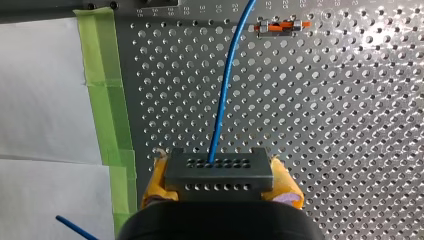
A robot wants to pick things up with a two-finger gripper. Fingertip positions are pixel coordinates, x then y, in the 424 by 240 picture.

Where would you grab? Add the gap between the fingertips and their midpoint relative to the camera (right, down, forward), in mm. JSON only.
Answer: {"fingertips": [[278, 46], [280, 7]], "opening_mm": 30, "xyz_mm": [53, -82, 245]}

